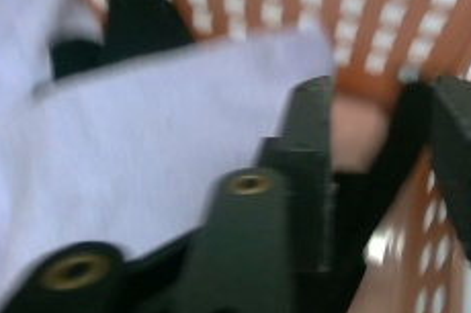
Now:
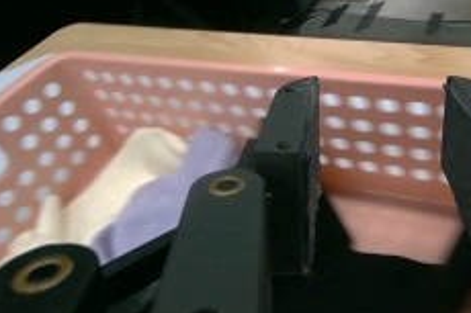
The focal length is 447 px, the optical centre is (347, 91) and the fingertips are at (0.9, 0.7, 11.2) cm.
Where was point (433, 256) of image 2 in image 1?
[351, 153]
